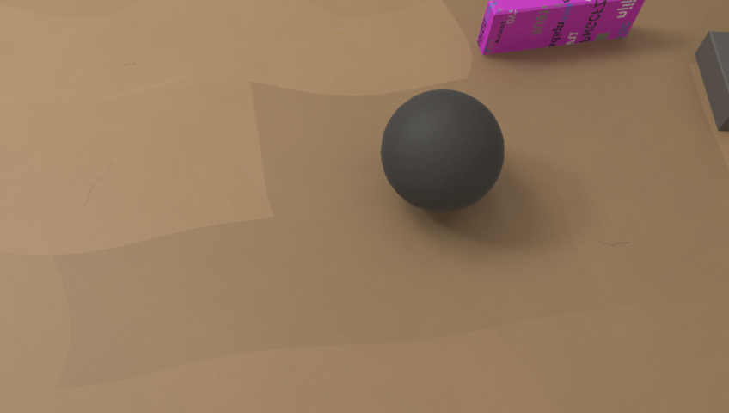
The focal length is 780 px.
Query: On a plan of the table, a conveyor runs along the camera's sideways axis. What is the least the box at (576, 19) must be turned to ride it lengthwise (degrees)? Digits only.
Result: 13
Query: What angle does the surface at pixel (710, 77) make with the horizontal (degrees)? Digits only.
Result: 90
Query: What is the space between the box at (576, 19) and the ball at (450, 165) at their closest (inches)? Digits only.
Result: 1.8
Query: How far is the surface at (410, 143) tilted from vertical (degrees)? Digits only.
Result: 41
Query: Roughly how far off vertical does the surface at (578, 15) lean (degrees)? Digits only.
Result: 0
